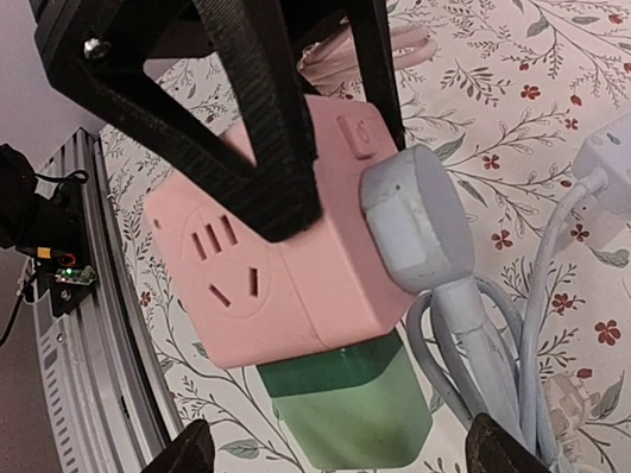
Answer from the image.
The vector from pixel 461,73 to the green plug at 353,405 has a length of 30.9 cm.
Of the green plug at 353,405 and pixel 250,382, the more distant from the viewpoint is pixel 250,382.
Measured from the camera, pixel 461,73 is 31.9 cm away.
The image puts pixel 565,388 at a depth of 19.4 cm.
The distance from the camera to pixel 30,77 is 45.7 cm.
